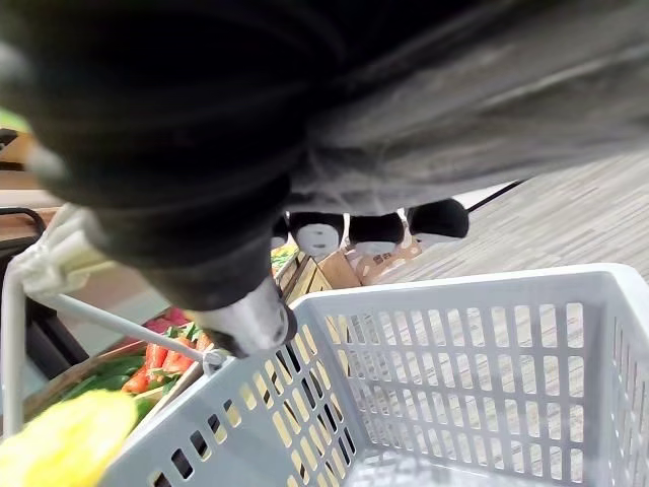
Of point (433, 336) and point (426, 142), the one farther from the camera is point (433, 336).
From the look of it, point (420, 306) is 26 centimetres from the camera.
The estimated depth of point (602, 457) from the camera is 20 centimetres.
